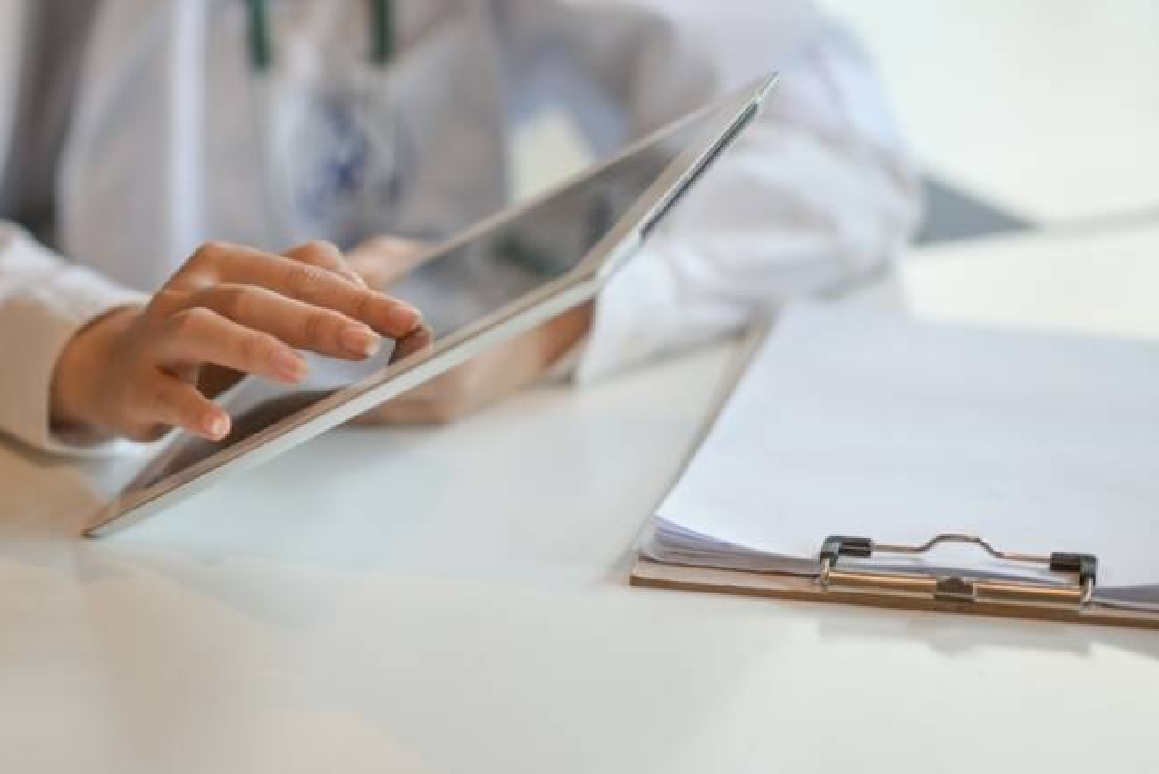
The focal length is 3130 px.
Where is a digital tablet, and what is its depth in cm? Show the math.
Pixel: (459, 302)
Opposite edges: (86, 533), (772, 88)
Span in pixels = √((772 - 86)² + (533 - 88)²) = 818 px
Physical span ≈ 28.4 cm
Depth = focal length · physical span / span in pixels = 3130 · 28.4 / 818 = 108.7 cm
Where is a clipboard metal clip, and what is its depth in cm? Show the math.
Pixel: (956, 583)
Opposite edges: (822, 565), (1092, 583)
Span in pixels = √((1092 - 822)² + (583 - 565)²) = 271 px
Physical span ≈ 9.0 cm
Depth = focal length · physical span / span in pixels = 3130 · 9.0 / 271 = 103.9 cm
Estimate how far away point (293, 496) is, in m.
1.16
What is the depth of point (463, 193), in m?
1.62
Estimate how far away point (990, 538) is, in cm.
106.1
